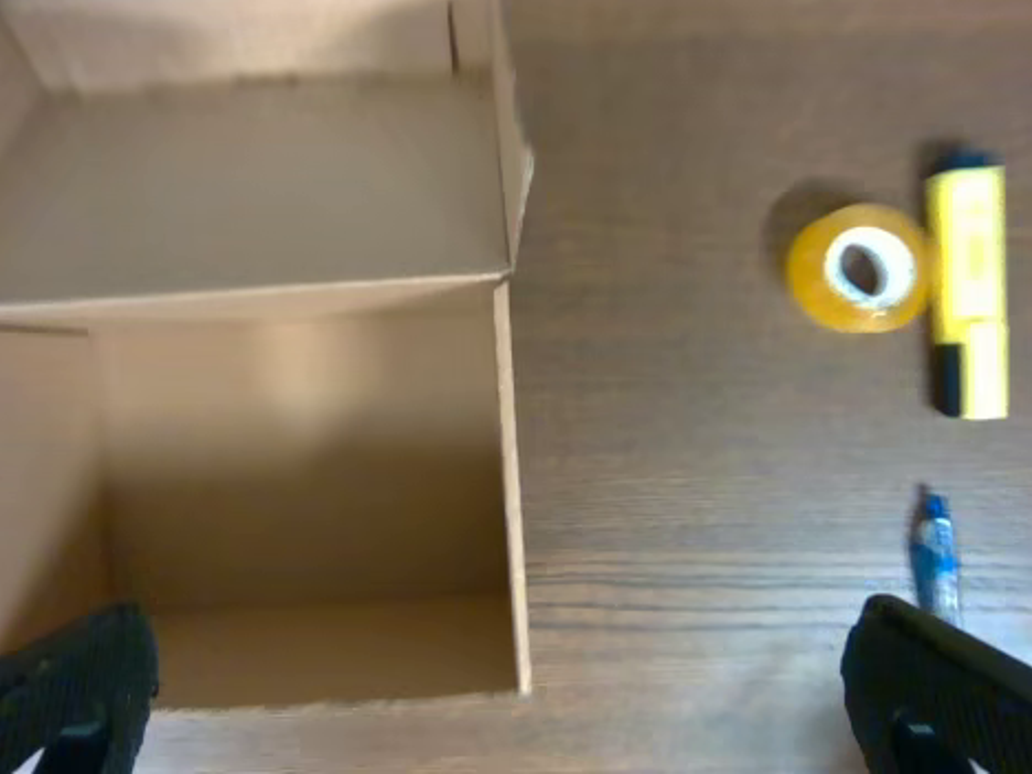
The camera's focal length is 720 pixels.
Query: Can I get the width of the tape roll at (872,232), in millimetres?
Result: The tape roll at (872,232): about 56mm.
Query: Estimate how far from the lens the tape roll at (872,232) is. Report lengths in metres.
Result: Roughly 0.302m.
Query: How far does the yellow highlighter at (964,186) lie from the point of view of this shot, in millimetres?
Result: It's about 305mm away.
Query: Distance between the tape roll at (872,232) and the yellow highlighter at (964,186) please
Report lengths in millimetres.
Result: roughly 47mm
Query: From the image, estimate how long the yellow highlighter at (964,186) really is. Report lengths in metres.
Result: Estimated 0.116m.
